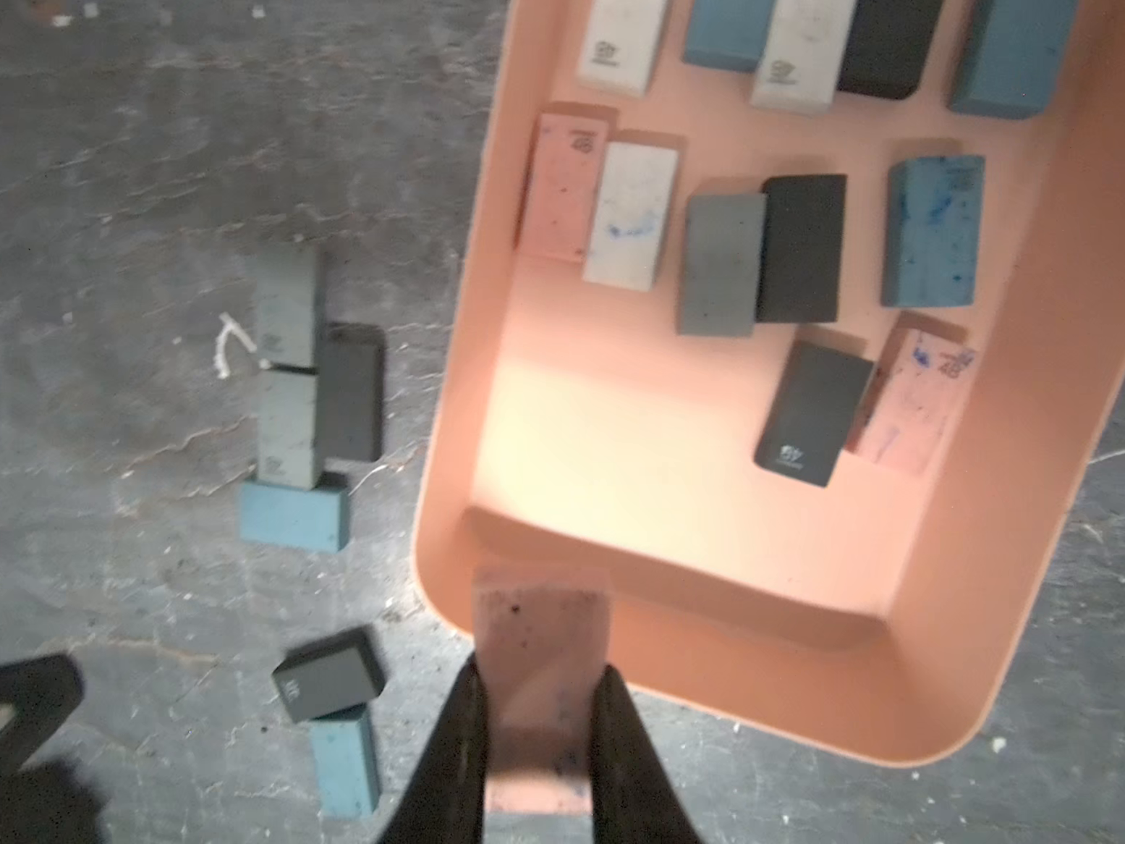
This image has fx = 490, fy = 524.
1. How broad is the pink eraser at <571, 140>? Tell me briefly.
The pink eraser at <571, 140> is approximately 2.5 cm in width.
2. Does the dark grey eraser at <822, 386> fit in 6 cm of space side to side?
yes
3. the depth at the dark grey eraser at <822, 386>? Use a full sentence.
Looking through the camera, the dark grey eraser at <822, 386> is about 17.2 cm away.
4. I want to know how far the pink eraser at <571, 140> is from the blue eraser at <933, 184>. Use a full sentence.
The direct distance between the pink eraser at <571, 140> and the blue eraser at <933, 184> works out to 12.1 cm.
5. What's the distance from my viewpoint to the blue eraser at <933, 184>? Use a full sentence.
The distance from the camera to the blue eraser at <933, 184> is 16.0 cm.
